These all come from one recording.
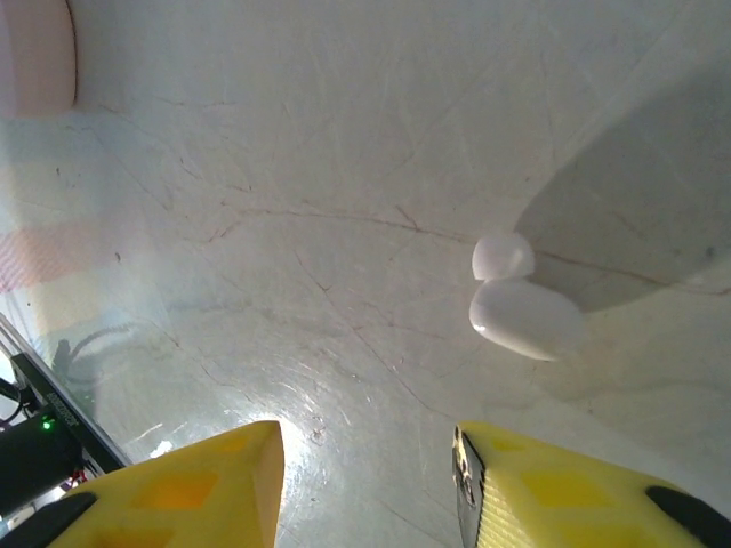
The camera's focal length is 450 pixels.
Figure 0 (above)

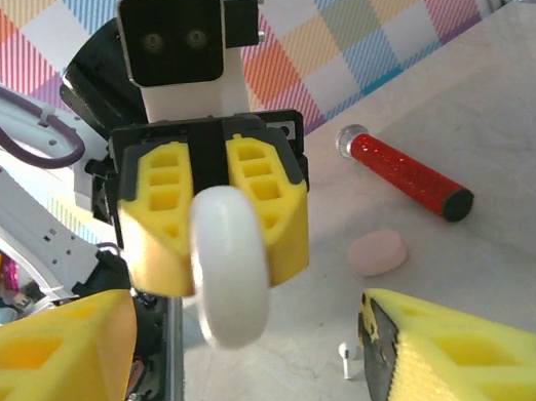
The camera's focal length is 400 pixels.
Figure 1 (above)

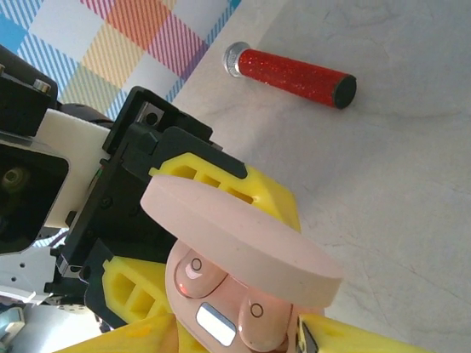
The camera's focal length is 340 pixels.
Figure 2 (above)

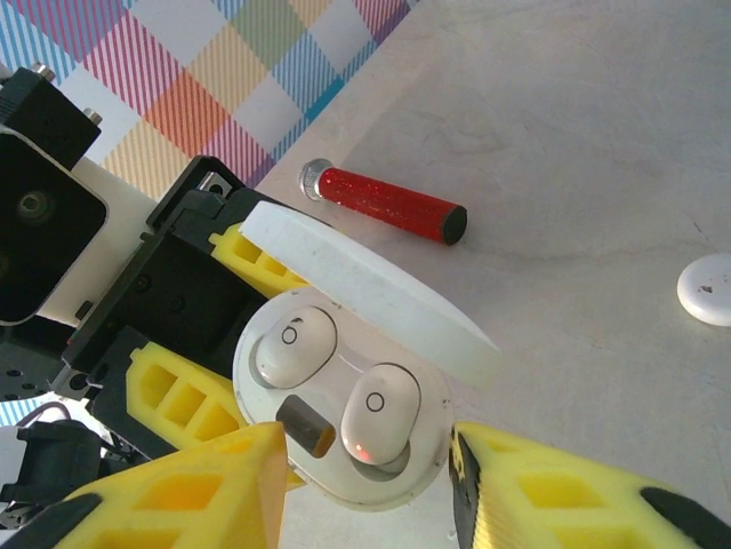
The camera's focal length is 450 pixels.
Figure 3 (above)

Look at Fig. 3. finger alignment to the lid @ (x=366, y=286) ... 0.0 centimetres to the left; 3.7 centimetres up
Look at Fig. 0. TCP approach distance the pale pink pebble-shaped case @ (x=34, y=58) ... 12.2 centimetres
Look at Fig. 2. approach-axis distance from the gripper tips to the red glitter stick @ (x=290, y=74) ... 37.6 centimetres
